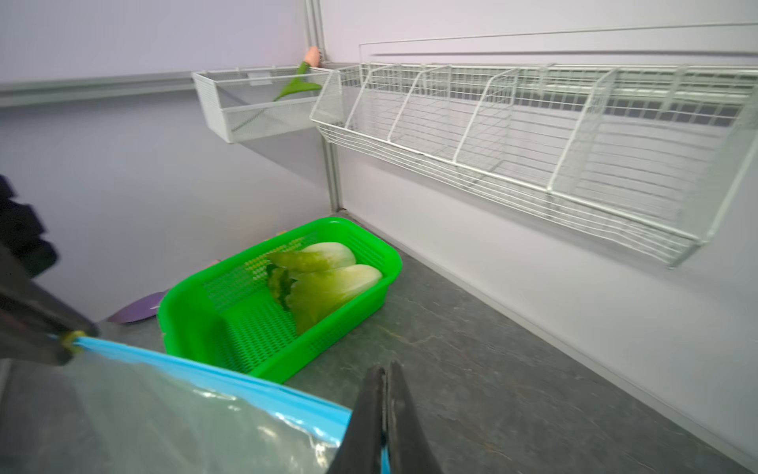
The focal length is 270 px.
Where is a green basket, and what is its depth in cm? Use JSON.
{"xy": [381, 251], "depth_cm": 53.9}
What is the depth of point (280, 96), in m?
0.633
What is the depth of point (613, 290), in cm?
39.5
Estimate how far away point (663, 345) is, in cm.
37.0
